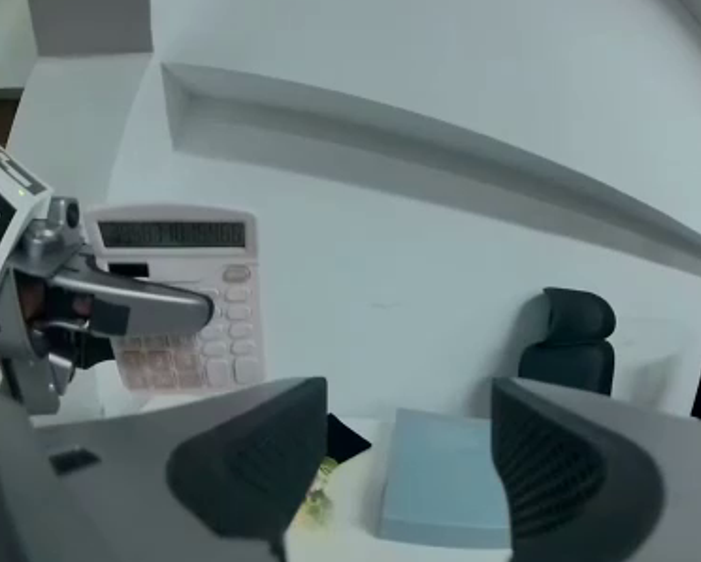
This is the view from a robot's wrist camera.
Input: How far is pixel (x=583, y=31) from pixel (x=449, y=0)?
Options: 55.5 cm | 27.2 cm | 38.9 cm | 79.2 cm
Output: 55.5 cm
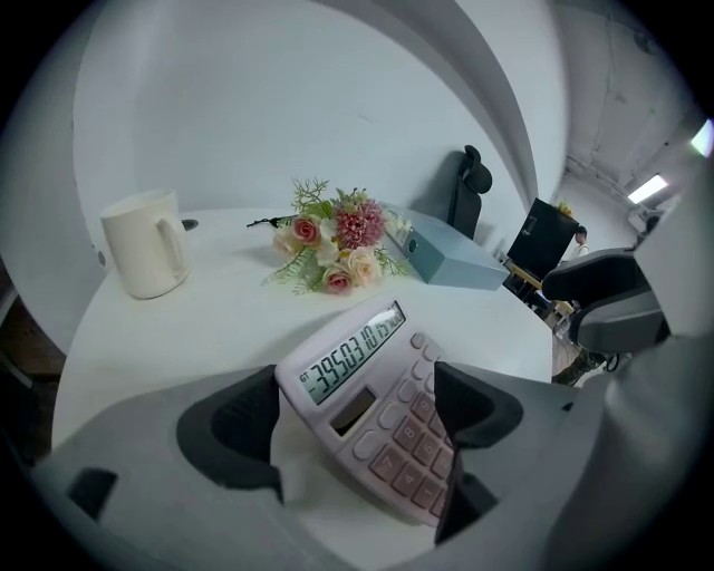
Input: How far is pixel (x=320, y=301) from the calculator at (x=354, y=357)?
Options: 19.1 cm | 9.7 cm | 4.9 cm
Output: 9.7 cm
